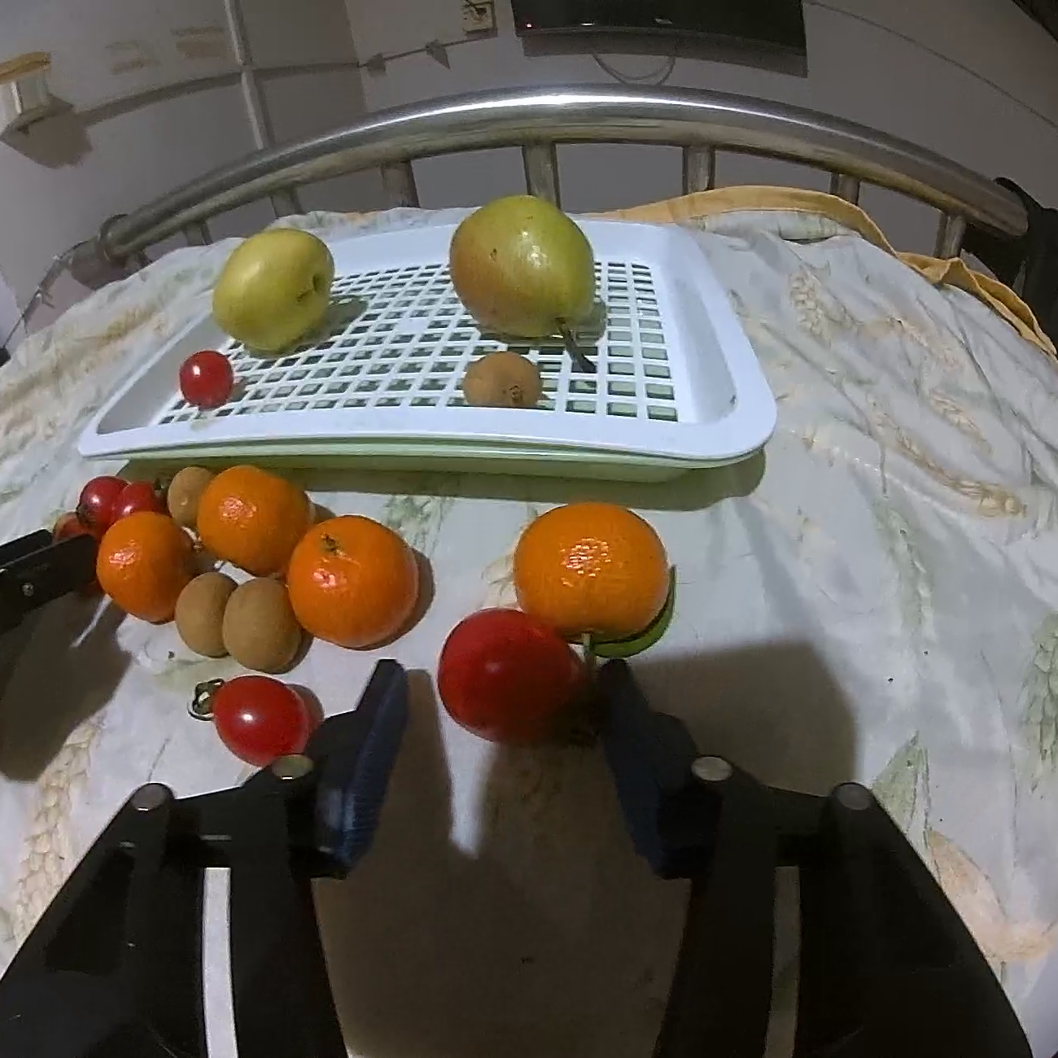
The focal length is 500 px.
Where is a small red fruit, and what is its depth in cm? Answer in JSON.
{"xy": [506, 674], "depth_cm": 10.3}
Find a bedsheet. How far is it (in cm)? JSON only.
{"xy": [913, 596], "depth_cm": 12.0}
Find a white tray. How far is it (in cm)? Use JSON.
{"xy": [673, 391], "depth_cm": 18.7}
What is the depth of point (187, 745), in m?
0.118
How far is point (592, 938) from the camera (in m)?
0.082
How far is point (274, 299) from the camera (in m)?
0.215
